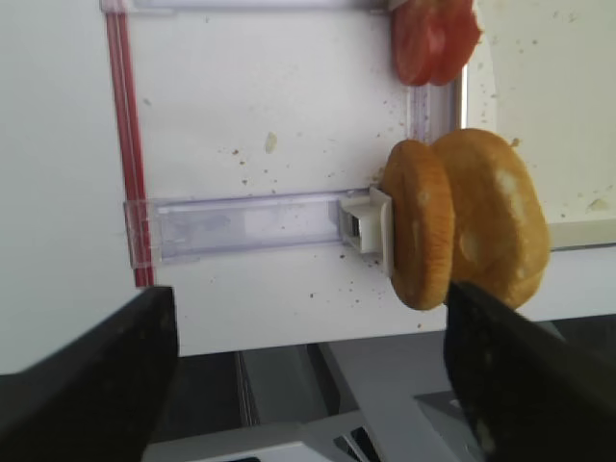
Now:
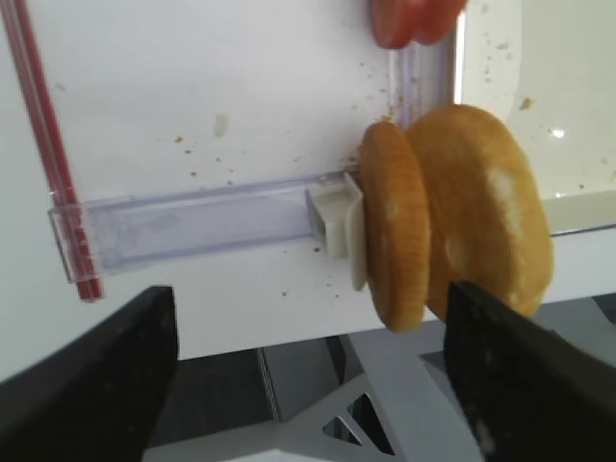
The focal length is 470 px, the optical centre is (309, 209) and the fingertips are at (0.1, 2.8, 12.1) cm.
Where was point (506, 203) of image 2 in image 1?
[511, 195]
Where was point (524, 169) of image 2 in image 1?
[523, 171]
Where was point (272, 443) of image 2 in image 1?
[296, 436]
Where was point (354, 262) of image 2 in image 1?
[385, 250]
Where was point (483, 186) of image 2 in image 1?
[492, 184]
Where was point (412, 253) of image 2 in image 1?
[441, 231]
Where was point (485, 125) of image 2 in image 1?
[491, 139]
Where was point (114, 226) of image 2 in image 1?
[174, 221]
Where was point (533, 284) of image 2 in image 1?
[535, 261]
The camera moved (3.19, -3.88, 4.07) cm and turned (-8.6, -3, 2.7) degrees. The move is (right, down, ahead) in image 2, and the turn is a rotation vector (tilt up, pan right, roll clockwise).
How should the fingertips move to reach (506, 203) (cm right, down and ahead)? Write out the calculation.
In image 1: (511, 195)
Lens distortion: small
Corrected for the turn = (511, 195) rotated by (8.6, 3, -2.7) degrees = (542, 112)
Disparity in y = 112 - 203 = -91 px
Pixels from centre = 112 - 209 = -97 px
Depth = (focal length * move down - pixels from centre * move ahead) / disparity = (470 * (-3.88) - (-97) * 4.07) / (-91) = (-1823.6 - (-394.79)) / (-91) = -1428.81 / (-91) = 15.7 cm
Right of the camera = (x - centre x) * depth / focal length = (506 - 309) * 15.7 / 470 = 6.6 cm
Down from the camera = (y - centre y) * depth / focal length = (203 - 209) * 15.7 / 470 = -0.2 cm
From the fingertips = (right, down, depth) - fingertips = (6.6, -0.2, 15.7) - (0.1, 2.8, 12.1) = (6.5, -3.0, 3.6) cm
Between the fingers? no
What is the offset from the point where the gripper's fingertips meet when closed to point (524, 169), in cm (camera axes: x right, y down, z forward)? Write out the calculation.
In image 1: (523, 171)
Lens distortion: small
Corrected for the turn = (523, 171) rotated by (8.6, 3, -2.7) degrees = (556, 85)
Disparity in y = 85 - 169 = -84 px
Pixels from centre = 85 - 209 = -124 px
Depth = (focal length * move down - pixels from centre * move ahead) / disparity = (470 * (-3.88) - (-124) * 4.07) / (-84) = (-1823.6 - (-504.68)) / (-84) = -1318.92 / (-84) = 15.7 cm
Right of the camera = (x - centre x) * depth / focal length = (524 - 309) * 15.7 / 470 = 7.2 cm
Down from the camera = (y - centre y) * depth / focal length = (169 - 209) * 15.7 / 470 = -1.3 cm
From the fingertips = (right, down, depth) - fingertips = (7.2, -1.3, 15.7) - (0.1, 2.8, 12.1) = (7.1, -4.1, 3.6) cm
Between the fingers? no
